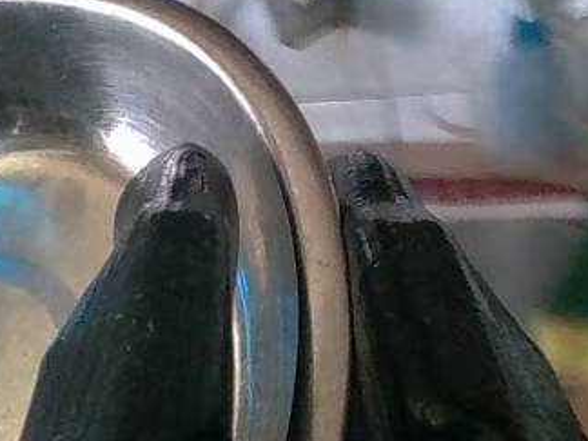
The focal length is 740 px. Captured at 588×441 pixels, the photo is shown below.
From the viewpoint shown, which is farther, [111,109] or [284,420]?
[111,109]

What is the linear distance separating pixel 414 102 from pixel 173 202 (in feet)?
1.560

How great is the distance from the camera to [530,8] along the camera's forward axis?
1.305ft

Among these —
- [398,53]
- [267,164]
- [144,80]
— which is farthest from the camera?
[398,53]

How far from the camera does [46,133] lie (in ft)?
0.533

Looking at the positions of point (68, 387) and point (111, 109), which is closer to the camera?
point (68, 387)

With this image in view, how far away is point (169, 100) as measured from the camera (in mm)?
136

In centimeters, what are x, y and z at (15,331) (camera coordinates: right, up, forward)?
(-5.8, -2.3, 15.0)

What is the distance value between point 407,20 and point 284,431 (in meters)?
0.469

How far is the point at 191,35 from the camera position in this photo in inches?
4.82

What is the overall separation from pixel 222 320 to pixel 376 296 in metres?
0.015

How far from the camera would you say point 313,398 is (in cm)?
7.4

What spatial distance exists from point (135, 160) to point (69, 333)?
9.1 cm

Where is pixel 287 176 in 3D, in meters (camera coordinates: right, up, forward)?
(-0.001, 0.006, 0.094)

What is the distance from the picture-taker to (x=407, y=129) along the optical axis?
0.552m

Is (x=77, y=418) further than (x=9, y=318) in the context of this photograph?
No

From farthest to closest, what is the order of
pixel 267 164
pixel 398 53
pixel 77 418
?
1. pixel 398 53
2. pixel 267 164
3. pixel 77 418

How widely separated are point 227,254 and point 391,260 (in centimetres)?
1.7

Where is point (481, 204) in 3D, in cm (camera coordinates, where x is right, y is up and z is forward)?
(10.8, 1.0, 43.9)

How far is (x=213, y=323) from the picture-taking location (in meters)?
0.067

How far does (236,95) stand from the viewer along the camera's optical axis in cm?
11.0

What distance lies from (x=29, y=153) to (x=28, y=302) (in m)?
0.036

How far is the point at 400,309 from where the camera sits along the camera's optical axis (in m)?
0.069
